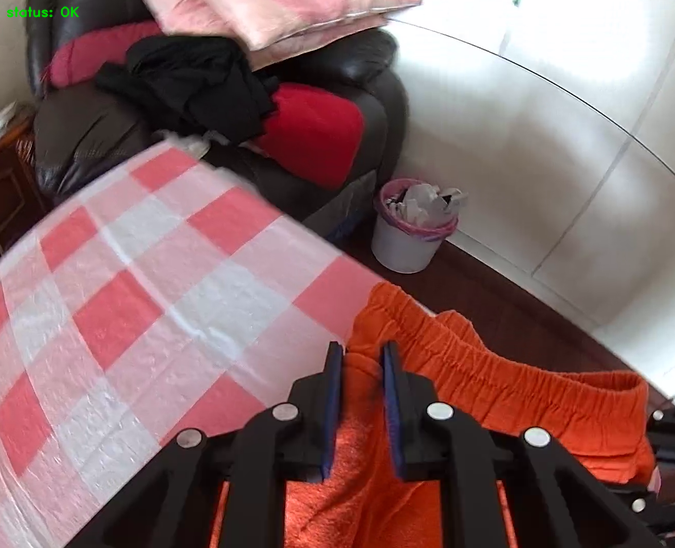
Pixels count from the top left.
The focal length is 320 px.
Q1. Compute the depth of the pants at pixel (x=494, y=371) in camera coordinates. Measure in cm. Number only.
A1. 11.9

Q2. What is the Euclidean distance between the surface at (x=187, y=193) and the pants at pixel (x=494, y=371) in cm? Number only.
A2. 25.2

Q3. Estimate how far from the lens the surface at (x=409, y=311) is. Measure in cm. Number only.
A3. 12.7

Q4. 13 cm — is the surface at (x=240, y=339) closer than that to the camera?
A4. no

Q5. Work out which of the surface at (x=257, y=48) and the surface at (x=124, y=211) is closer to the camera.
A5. surface at (x=124, y=211)

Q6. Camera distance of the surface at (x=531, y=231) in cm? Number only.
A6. 84.8

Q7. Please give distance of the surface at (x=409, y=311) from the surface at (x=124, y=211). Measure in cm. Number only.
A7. 23.9

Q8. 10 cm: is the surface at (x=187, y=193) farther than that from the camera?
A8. yes

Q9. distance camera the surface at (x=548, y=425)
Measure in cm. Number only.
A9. 10.7

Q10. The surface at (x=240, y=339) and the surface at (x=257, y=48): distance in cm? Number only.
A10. 51.1

